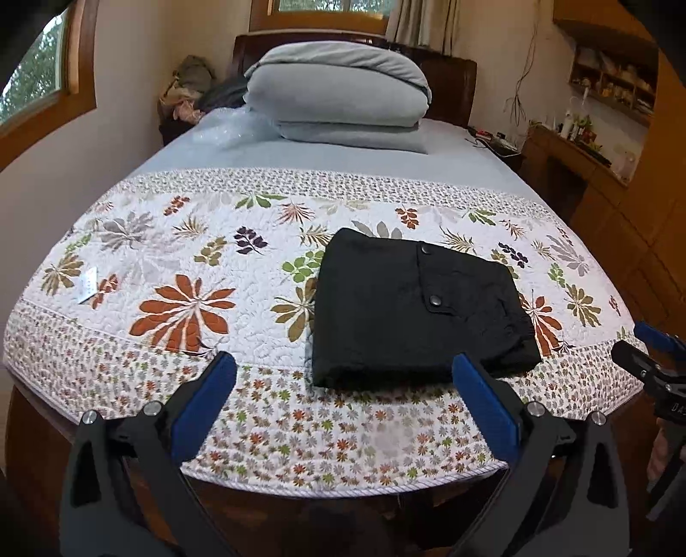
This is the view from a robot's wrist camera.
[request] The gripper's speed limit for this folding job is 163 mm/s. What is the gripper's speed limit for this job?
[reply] 163 mm/s.
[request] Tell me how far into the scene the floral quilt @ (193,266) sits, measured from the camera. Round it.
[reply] I'd say 0.42 m.
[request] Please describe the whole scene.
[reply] A bedroom is seen from the foot of a bed covered with a leaf-patterned quilt, with a folded black item lying on it. Grey bedding is stacked near the dark headboard, and there are windows and wooden furniture around the room. Black gripper parts with blue pads reach in from the bottom and right edges.
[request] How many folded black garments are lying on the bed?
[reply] There is one folded black garment on the bed.
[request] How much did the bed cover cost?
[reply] I can't tell from the photo.
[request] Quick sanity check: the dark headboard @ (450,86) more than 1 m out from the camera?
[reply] yes
